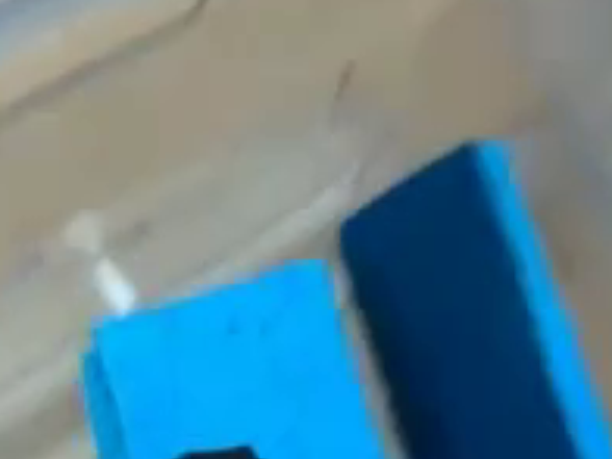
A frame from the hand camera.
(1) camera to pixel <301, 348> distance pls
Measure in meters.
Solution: 0.260 m.
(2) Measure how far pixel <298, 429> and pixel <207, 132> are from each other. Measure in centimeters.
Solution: Around 10.2 cm.
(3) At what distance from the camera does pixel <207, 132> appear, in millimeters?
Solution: Depth: 314 mm.
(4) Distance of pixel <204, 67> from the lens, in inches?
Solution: I'd estimate 12.6 in.
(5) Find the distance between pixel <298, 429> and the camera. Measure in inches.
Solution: 10.0 in, roughly.
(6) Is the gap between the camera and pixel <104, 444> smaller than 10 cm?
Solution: no
